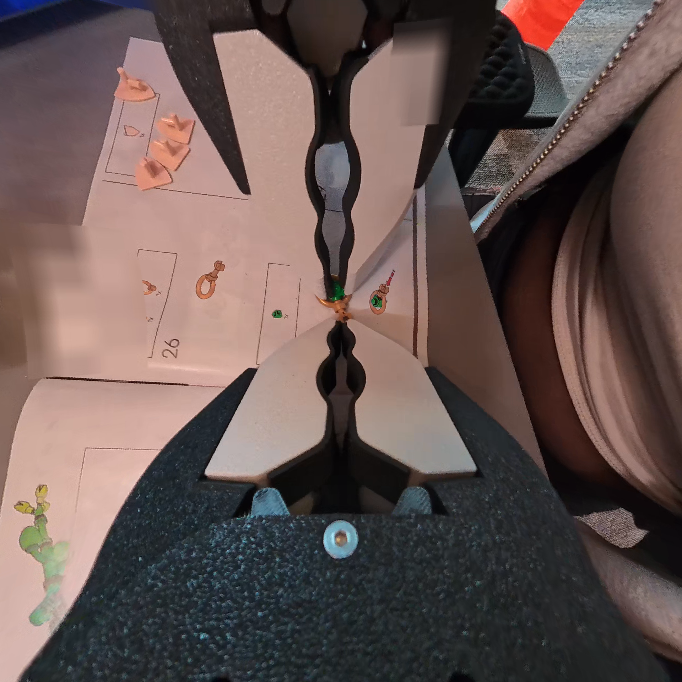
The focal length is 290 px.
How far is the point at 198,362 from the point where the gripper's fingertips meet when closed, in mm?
71

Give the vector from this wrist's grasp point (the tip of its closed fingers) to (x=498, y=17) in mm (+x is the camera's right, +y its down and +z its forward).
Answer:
(149, -298, 128)

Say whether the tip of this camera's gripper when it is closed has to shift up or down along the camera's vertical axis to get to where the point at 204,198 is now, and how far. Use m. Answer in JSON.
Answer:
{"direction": "up", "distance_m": 0.067}

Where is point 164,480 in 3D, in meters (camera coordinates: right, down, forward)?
(-0.039, 0.031, 0.063)

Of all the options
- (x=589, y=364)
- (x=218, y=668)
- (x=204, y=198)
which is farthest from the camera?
(x=589, y=364)

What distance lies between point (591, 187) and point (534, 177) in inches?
2.13

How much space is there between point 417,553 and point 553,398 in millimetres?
198

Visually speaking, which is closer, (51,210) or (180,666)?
(180,666)

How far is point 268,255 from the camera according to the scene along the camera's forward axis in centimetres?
15.0

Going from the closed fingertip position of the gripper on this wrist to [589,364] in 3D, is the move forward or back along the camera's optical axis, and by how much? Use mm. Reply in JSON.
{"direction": "forward", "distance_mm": 29}

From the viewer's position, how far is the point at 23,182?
14.1cm

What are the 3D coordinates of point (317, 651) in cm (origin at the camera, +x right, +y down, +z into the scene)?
(-0.3, 4.2, 3.8)

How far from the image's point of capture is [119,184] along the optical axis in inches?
5.80

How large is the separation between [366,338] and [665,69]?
0.532 feet

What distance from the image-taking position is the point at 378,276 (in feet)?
0.51

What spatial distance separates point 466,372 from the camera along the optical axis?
0.497 ft

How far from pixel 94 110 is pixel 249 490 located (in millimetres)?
213

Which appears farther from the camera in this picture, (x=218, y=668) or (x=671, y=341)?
(x=671, y=341)

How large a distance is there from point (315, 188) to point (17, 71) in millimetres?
187

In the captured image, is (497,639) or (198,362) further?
(198,362)

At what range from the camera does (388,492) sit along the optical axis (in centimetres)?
7.1

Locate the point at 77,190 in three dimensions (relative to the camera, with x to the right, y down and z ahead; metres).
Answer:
(-0.132, -0.075, 0.144)

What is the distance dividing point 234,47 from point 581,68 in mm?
2010

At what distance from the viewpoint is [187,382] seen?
132mm

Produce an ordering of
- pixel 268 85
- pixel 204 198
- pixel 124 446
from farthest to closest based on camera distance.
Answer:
pixel 204 198
pixel 124 446
pixel 268 85

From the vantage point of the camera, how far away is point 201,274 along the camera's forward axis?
0.14m

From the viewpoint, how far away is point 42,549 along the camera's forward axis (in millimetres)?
112
